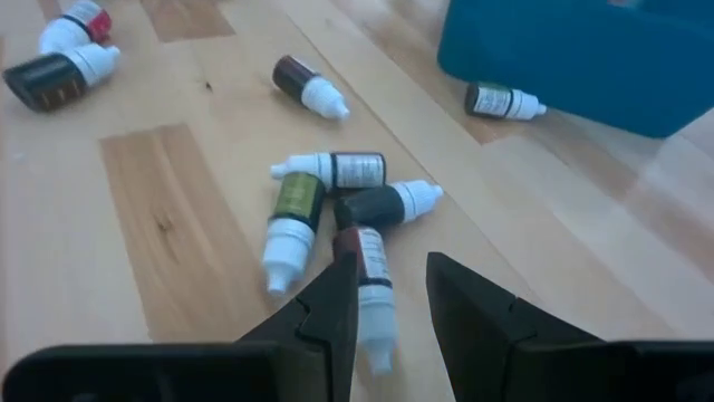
> Which way would a fan aimed from the white cap located at (420, 194) at the bottle located at (301, 83) push the air, left or right as seen by the camera?
left
> To slide the white cap located at (420, 194) toward the bottle located at (301, 83), which way do I push it, right or left, from the camera's view?
left
